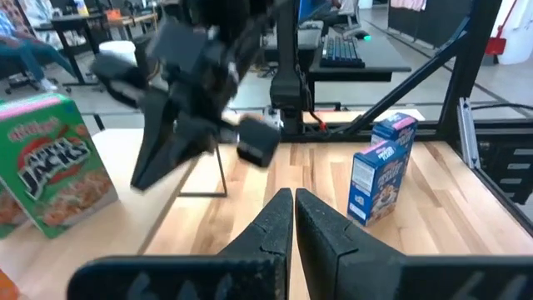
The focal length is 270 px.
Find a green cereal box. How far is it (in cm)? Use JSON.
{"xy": [54, 177], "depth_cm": 25.0}
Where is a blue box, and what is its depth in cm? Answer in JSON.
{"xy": [380, 162], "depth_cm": 37.3}
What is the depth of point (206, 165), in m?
0.61
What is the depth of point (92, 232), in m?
0.26
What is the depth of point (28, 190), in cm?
23.2
